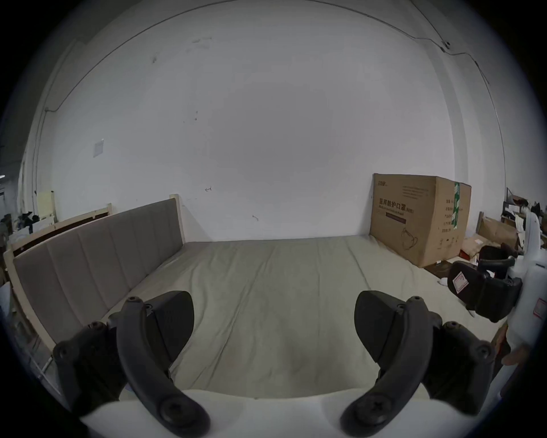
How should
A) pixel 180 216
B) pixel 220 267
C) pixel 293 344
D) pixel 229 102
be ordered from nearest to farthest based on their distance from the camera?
pixel 293 344
pixel 220 267
pixel 229 102
pixel 180 216

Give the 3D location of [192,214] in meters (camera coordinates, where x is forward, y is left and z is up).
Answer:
(1.133, 0.619, 0.044)

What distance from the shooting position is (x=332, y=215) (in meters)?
1.15

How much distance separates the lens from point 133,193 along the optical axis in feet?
3.54

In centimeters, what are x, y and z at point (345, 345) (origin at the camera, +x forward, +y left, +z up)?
(33.2, -19.8, -34.8)

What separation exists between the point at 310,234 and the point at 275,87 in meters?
1.12

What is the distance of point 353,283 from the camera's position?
610mm

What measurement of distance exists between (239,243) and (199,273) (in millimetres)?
414

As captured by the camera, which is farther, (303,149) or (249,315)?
(303,149)

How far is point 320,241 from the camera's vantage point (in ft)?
3.54

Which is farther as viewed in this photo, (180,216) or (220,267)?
(180,216)

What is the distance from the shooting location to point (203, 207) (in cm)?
112.3

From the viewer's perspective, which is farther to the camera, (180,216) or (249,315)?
(180,216)

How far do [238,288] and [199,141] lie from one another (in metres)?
1.00

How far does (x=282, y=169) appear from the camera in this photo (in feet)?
3.50

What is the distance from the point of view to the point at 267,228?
1.17 m

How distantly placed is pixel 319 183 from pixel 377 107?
0.84 metres

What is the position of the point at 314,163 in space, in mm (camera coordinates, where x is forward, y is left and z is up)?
(1060, -279, 390)

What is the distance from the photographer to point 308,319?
1.473ft

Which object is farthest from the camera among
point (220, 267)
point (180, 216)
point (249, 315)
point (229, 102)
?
point (180, 216)

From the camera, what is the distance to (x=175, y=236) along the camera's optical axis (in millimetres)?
1019

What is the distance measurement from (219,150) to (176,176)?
39.1cm

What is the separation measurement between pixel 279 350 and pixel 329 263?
1.744 ft
